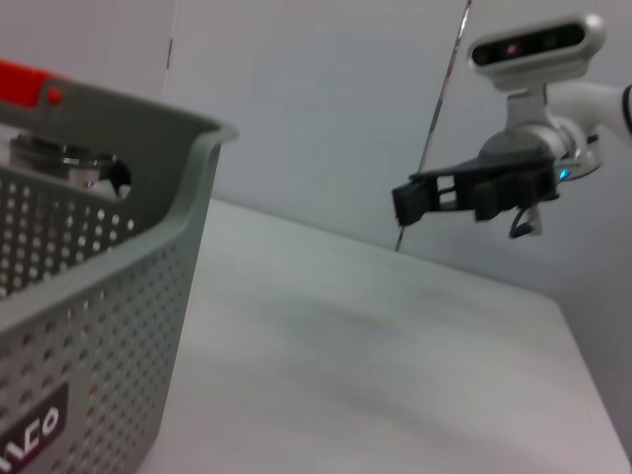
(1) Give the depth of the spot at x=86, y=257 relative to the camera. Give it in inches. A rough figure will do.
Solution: 15in
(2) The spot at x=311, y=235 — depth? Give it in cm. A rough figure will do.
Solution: 82cm
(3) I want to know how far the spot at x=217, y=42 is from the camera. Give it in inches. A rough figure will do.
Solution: 33in
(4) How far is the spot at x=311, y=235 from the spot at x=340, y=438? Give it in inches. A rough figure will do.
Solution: 18in
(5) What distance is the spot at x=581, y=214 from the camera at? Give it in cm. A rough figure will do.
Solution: 79cm
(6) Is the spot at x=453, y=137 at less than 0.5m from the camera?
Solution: no
